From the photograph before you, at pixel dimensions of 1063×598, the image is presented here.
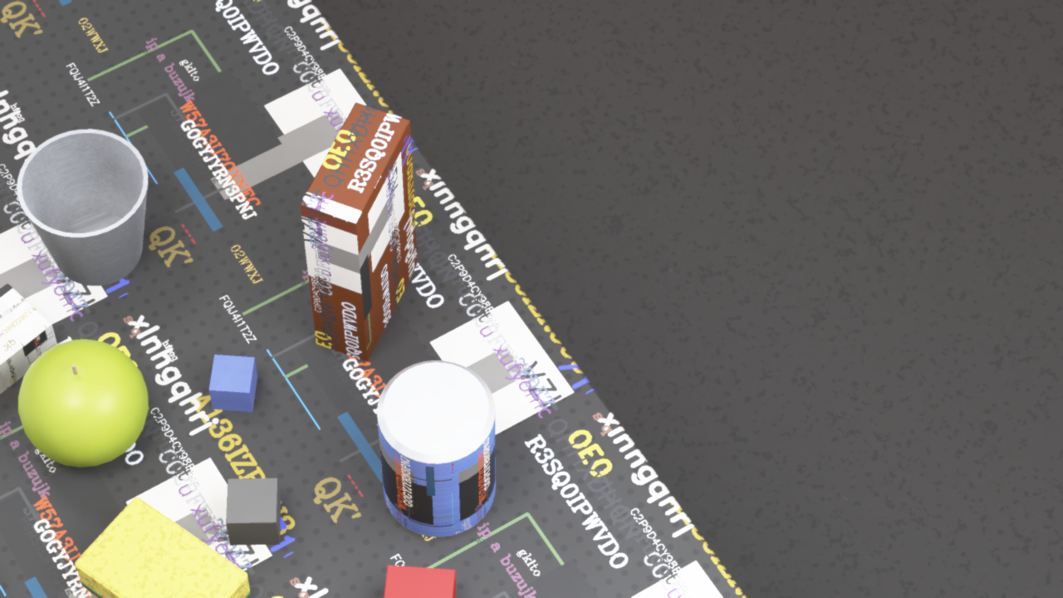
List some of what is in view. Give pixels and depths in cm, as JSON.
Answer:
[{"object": "cube", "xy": [253, 512], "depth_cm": 174.4}, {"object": "box", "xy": [360, 231], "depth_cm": 171.1}]

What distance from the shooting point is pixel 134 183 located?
1851mm

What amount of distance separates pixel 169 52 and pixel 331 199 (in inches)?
12.96

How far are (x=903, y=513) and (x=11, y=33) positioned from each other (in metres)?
1.120

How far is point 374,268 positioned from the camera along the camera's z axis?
1775 mm

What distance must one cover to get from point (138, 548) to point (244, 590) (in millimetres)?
73

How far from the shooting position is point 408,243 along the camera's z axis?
1.837 meters

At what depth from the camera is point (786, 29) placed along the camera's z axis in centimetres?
302.2

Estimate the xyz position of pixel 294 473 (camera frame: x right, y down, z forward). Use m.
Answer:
(-0.157, 0.116, 1.796)

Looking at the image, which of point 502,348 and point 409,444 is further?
point 502,348

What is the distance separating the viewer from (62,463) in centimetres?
176.6

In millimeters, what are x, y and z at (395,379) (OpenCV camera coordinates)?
(-86, 50, 1708)

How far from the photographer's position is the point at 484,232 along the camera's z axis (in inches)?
113.26

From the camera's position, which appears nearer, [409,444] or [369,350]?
[409,444]

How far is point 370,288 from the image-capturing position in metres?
1.782

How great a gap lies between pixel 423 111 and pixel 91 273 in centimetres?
113.8

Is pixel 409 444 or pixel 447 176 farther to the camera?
pixel 447 176

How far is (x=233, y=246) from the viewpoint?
1.889 meters
